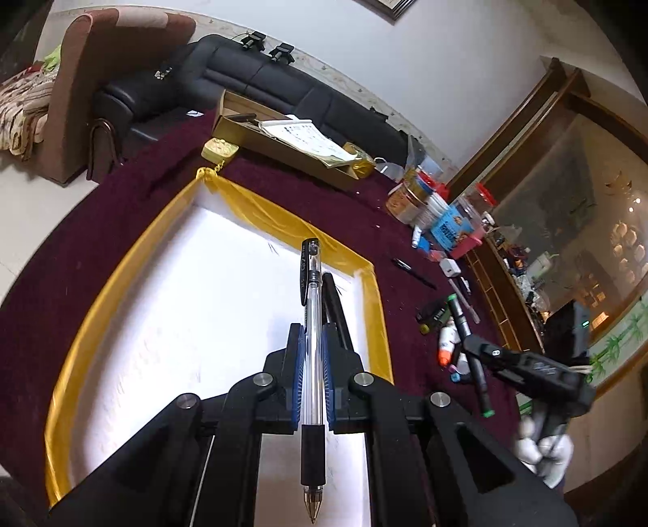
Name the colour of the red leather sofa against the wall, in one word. Black
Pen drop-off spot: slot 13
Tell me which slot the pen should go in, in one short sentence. The pen should go in slot 13.
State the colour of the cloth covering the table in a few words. Dark maroon or burgundy
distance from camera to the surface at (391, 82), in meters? Approximately 1.328 metres
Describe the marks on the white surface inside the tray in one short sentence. It has a few small, dark pen-like scribbles on it.
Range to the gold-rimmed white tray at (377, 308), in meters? Approximately 0.266 metres
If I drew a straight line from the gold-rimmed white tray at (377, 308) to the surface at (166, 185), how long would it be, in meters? Approximately 0.276 metres
